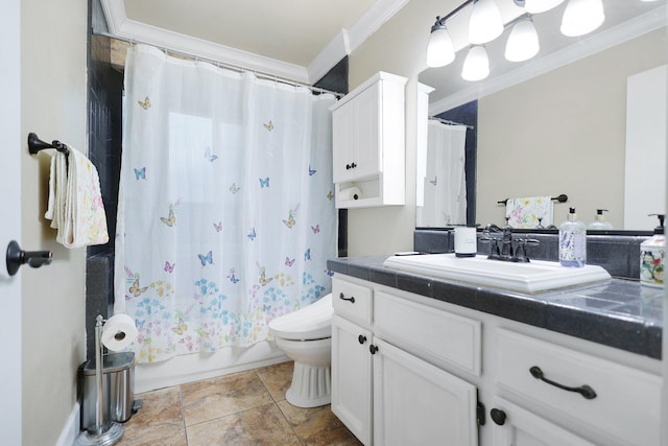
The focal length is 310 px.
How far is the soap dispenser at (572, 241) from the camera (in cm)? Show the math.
Edge pixels: (572, 207), (572, 266)
Physical size ≈ 19.4 cm
Size in the image = 266 - 207 = 59 px
Distance from the camera = focal length · physical size / size in the image = 310 · 19.4 / 59 = 101.9 cm
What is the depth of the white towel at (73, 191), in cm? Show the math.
Edge pixels: (68, 145), (85, 247)
Physical size ≈ 38.5 cm
Size in the image = √((85 - 68)² + (247 - 145)²) = 103 px
Distance from the camera = focal length · physical size / size in the image = 310 · 38.5 / 103 = 115.9 cm
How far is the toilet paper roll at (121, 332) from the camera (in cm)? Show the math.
Edge pixels: (119, 313), (119, 351)
Physical size ≈ 19.1 cm
Size in the image = 351 - 313 = 38 px
Distance from the camera = focal length · physical size / size in the image = 310 · 19.1 / 38 = 155.8 cm
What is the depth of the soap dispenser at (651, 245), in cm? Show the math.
Edge pixels: (653, 213), (651, 285)
Physical size ≈ 19.6 cm
Size in the image = √((653 - 651)² + (285 - 213)²) = 72 px
Distance from the camera = focal length · physical size / size in the image = 310 · 19.6 / 72 = 84.4 cm
